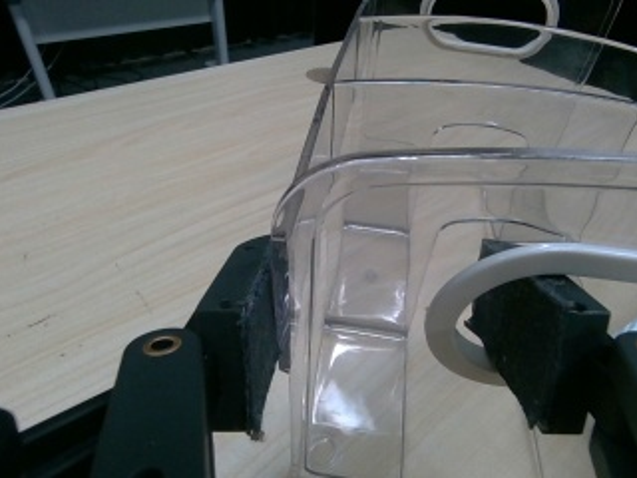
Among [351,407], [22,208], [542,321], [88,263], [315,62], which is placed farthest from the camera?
[315,62]

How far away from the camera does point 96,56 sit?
202.9 centimetres

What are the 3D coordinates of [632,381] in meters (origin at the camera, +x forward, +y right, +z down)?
(0.055, 0.042, 0.019)

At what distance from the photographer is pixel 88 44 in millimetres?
1982

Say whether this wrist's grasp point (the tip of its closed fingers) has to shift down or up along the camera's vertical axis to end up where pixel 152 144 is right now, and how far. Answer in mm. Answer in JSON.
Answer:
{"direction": "up", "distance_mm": 83}

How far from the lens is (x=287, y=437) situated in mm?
178

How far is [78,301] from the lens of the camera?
0.229m

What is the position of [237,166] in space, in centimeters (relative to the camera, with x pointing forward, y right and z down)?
(33.1, -6.0, -5.5)

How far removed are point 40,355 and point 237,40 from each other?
2561 mm

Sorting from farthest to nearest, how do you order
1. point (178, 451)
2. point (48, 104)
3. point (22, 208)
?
point (48, 104), point (22, 208), point (178, 451)

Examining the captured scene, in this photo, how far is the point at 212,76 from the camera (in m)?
0.458

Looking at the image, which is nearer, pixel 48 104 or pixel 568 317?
pixel 568 317

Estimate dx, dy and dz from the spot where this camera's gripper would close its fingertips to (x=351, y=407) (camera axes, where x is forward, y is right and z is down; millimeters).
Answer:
(72, -2, 65)

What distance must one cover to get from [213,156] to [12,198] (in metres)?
0.134

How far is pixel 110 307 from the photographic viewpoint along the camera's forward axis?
0.227 metres

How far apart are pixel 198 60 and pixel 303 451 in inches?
92.18

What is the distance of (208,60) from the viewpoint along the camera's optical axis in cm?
221.1

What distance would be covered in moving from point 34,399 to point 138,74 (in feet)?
7.085

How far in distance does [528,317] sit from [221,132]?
0.334 meters

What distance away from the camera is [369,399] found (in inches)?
7.41

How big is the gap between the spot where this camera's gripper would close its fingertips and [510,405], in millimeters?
122

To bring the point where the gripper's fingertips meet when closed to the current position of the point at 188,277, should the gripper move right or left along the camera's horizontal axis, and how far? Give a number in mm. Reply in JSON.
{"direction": "left", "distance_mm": 88}

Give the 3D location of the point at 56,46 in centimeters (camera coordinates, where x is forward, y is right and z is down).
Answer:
(186.6, -109.5, -80.6)

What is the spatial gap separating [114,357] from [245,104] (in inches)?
10.90

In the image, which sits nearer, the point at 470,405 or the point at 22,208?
the point at 470,405

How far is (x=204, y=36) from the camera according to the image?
7.573 ft

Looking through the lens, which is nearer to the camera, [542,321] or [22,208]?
[542,321]
